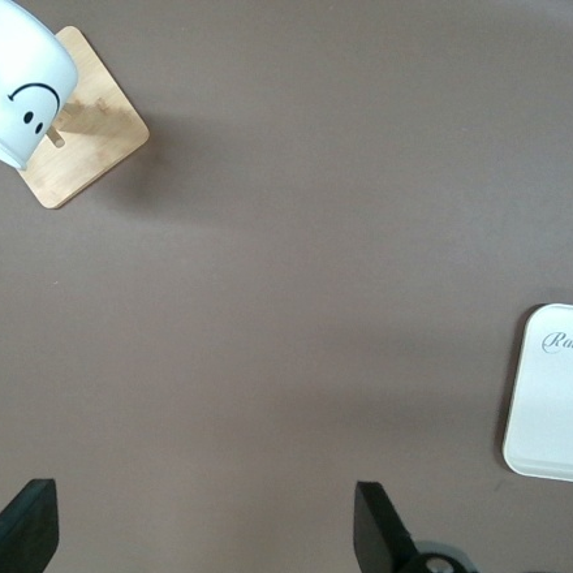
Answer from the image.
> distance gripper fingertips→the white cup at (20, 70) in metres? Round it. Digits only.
0.32
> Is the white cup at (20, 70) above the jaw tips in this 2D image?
yes
